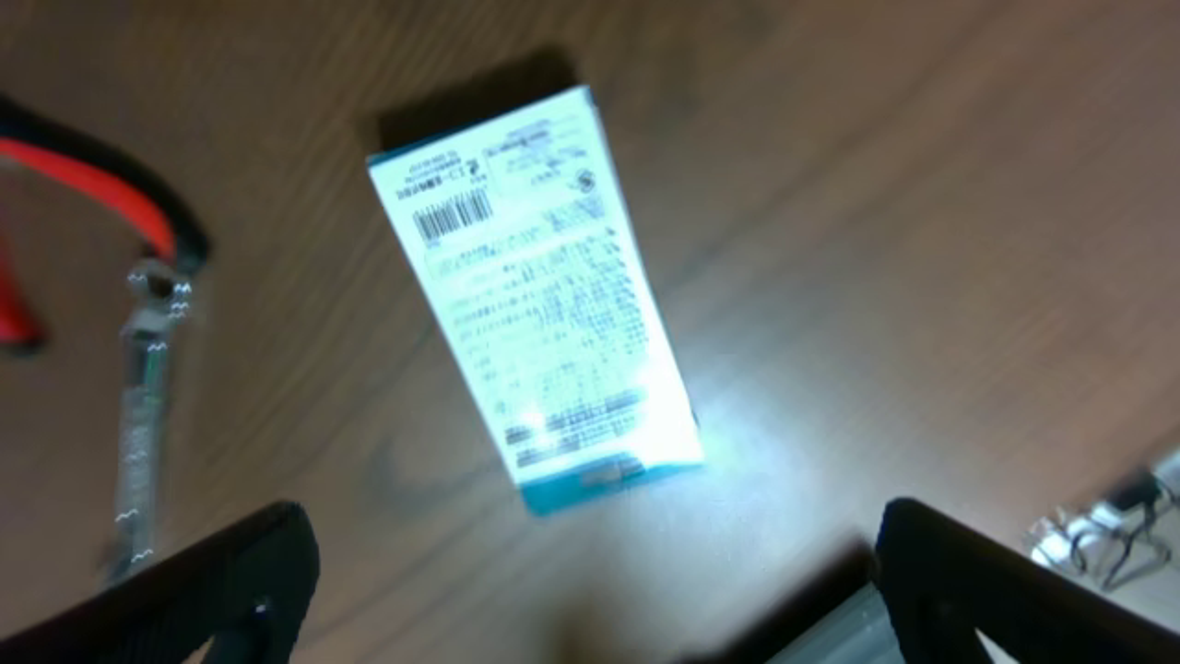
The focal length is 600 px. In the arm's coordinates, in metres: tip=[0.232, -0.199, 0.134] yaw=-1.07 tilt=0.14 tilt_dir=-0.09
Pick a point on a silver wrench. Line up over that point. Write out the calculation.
Silver wrench: pixel (161, 288)
Spot straight below the gripper: (558, 321)
Error right in the image ≈ -0.146 m
Error up in the image ≈ 0.009 m
Image right, in the arm's axes = (cos(yaw), sin(yaw)) = (cos(-1.07), sin(-1.07)) = (0.480, -0.877)
Image up, in the arm's axes = (-sin(yaw), cos(yaw)) = (0.877, 0.480)
Move = error right × image right + error up × image up = -0.146 × (0.480, -0.877) + 0.009 × (0.877, 0.480) = (-0.062, 0.132) m
New position = tip + move = (0.232, -0.199) + (-0.062, 0.132) = (0.170, -0.067) m
Distance to move = √((-0.062)² + 0.132²) = 0.146 m
Lined up before moving (within 0.02 m)? 0.146 ≥ 0.02, so no
